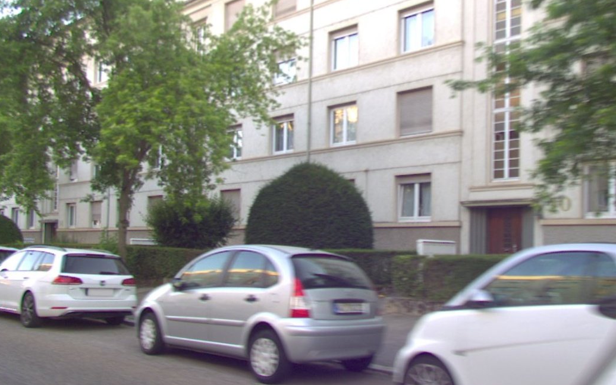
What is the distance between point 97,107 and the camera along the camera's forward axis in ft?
50.6

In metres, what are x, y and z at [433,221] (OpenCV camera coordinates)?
(4.38, 0.99, 20.22)

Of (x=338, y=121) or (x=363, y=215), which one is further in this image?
(x=338, y=121)

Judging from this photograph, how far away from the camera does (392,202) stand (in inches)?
851

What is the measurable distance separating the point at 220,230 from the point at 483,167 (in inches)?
406

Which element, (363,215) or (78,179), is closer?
(363,215)

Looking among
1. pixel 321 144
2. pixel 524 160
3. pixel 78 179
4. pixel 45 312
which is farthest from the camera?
pixel 78 179

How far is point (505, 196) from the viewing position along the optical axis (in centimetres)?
1850

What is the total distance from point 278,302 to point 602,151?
6445 millimetres

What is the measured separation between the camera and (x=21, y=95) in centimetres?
1664

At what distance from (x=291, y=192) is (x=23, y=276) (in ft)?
25.2

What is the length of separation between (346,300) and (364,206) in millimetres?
11489

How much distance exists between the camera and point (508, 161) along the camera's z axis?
71.3ft

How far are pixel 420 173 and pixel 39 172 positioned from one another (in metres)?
12.0

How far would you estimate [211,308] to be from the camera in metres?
7.10

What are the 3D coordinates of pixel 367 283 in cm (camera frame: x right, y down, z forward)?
(72, 106, 700)

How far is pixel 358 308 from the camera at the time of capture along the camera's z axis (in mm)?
6642

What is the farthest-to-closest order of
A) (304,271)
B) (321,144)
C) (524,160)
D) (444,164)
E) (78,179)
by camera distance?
(78,179) → (321,144) → (444,164) → (524,160) → (304,271)

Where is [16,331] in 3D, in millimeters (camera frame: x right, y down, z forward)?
(-4892, 2296, 10294)

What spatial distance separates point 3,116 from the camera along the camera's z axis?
26566mm

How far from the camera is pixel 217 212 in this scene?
23465mm

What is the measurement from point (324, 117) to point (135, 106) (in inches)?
413

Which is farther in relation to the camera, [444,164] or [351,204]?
[444,164]
